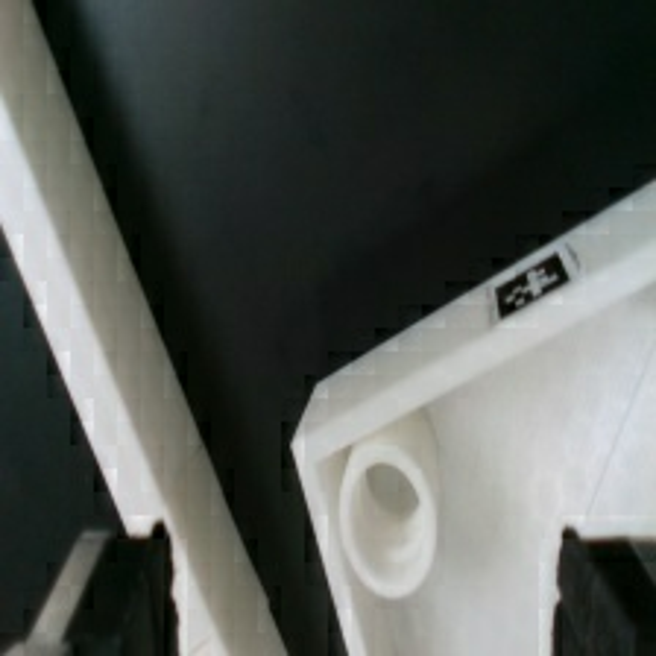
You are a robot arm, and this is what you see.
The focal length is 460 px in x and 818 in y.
- Range to the point at (478, 534)? Round it.
- That's 7 inches.
- How far is the point at (554, 191) from where the picture was taken? Round it.
- 6 inches.
- Which is closer to where the photo was taken from, the point at (440, 30) or the point at (229, 203)?
- That would be the point at (440, 30).
- please estimate depth for the point at (95, 317)
Round it.
- It's roughly 7 inches from the lens.
- Given 10 inches, is the point at (423, 197) nearer the camera than that? Write 1 for yes and 0 for no.
- 1
- From where this photo was taken, how far away is the point at (303, 259)? Round it.
- Roughly 7 inches.
- Could you work out the distance between the point at (303, 259) and the point at (95, 317)? Round it.
- Around 3 inches, point to point.
